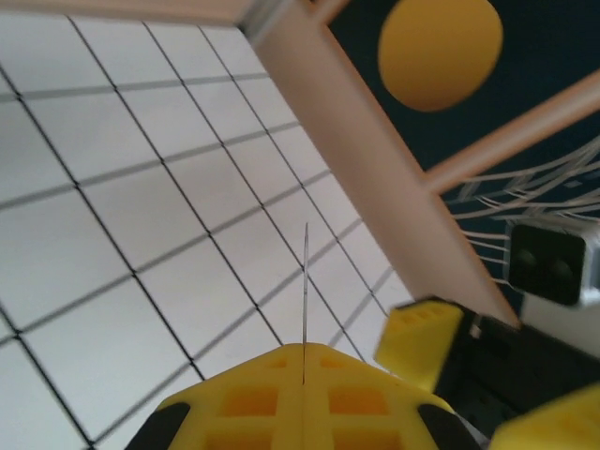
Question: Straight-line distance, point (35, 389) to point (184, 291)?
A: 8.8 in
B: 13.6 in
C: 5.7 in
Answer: C: 5.7 in

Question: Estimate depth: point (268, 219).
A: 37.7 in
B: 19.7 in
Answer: B: 19.7 in

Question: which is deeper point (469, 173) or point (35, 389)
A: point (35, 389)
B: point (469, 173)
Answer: B: point (469, 173)

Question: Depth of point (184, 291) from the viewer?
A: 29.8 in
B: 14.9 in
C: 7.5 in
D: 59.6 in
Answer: B: 14.9 in

